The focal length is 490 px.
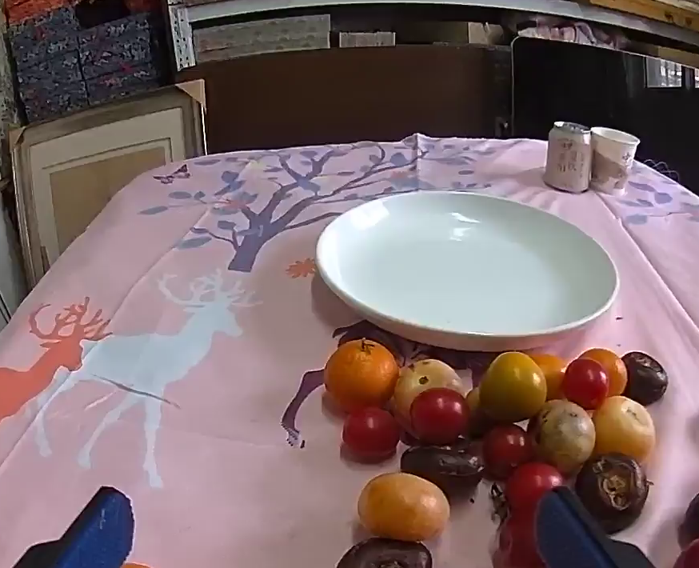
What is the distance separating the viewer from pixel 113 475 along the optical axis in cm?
24.6

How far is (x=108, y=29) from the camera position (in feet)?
4.149

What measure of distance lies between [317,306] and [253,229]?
183mm

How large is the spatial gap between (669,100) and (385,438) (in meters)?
1.509

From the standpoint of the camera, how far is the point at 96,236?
553 mm

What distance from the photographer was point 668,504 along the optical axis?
211 millimetres

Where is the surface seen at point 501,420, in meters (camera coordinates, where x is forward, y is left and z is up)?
(0.249, -0.082, -0.071)

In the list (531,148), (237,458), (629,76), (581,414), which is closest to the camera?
(581,414)

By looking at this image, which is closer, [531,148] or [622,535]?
[622,535]

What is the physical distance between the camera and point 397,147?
2.539ft

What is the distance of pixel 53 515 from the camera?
8.52 inches

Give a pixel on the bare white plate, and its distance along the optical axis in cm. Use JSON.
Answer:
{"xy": [468, 265], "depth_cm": 44.4}

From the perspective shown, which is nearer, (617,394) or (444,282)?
(617,394)

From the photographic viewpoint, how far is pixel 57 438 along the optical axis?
10.56 inches

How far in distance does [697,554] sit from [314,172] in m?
0.657

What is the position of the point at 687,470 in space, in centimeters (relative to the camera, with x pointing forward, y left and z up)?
(22.9, -20.6, -10.3)

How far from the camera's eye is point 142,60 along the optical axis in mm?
1323

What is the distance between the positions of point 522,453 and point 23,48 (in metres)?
1.780
